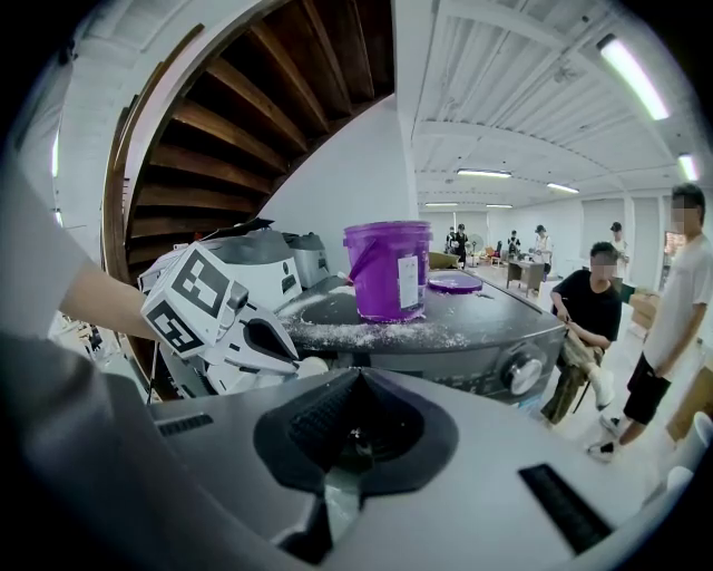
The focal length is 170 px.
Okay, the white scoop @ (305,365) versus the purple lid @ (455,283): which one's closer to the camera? the white scoop
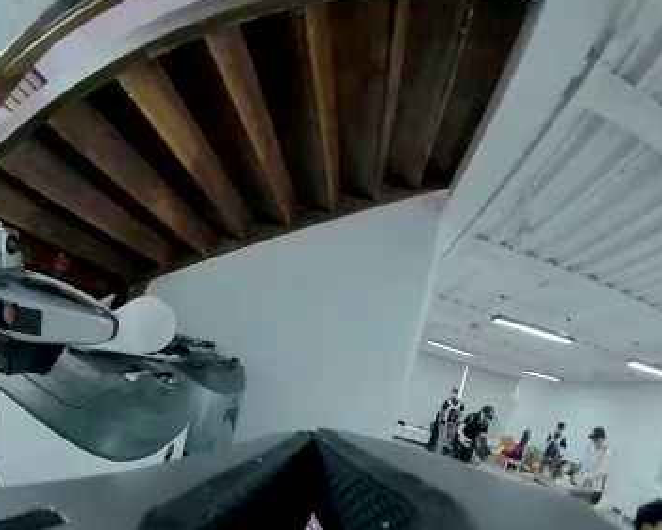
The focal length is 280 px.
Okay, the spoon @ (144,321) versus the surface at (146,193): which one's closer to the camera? the spoon @ (144,321)
